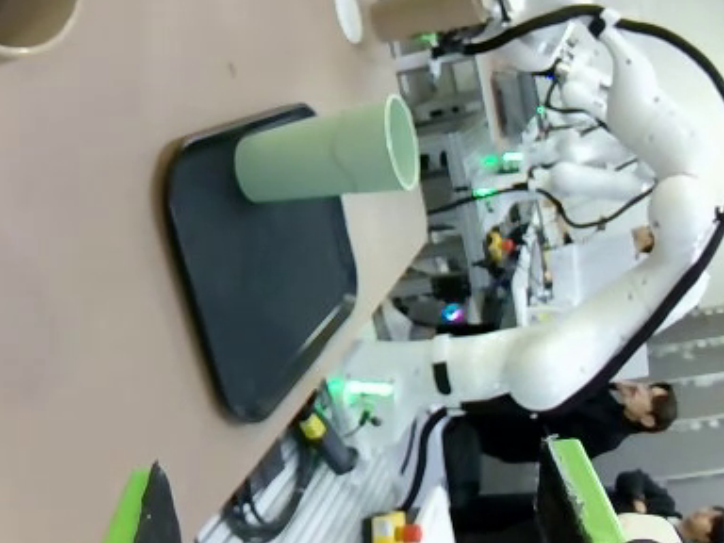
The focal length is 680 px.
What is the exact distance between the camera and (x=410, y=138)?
0.643 metres

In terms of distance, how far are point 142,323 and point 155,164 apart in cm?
12.8

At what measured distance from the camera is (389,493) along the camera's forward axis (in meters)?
1.329

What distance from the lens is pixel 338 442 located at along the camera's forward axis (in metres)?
1.030

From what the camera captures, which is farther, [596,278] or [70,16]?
[596,278]

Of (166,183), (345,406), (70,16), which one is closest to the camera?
(70,16)

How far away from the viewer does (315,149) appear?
0.599 meters

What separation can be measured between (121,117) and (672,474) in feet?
14.432

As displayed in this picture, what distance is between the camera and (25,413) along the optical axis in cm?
37.9

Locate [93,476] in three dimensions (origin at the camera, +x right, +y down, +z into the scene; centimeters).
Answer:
(-17.9, 14.1, 42.7)

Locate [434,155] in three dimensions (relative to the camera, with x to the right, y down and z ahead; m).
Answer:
(0.296, -0.464, 2.736)

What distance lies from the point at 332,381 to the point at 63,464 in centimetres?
74.6

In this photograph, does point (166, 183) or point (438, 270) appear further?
point (438, 270)

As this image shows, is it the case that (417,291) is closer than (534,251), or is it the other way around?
(534,251)

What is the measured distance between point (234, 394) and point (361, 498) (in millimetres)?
689

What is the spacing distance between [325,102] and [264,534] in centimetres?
57.9

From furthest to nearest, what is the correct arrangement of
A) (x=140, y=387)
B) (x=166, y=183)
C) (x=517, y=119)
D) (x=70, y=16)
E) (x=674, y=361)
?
(x=674, y=361)
(x=517, y=119)
(x=166, y=183)
(x=140, y=387)
(x=70, y=16)

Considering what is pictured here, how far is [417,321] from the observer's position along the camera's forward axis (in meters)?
3.206

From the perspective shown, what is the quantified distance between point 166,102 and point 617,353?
2.616ft

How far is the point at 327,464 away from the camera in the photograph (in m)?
1.041

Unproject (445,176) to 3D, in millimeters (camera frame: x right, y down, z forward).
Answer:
(334, -373, 2687)

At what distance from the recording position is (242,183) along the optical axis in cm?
64.1

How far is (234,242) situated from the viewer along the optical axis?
0.622m
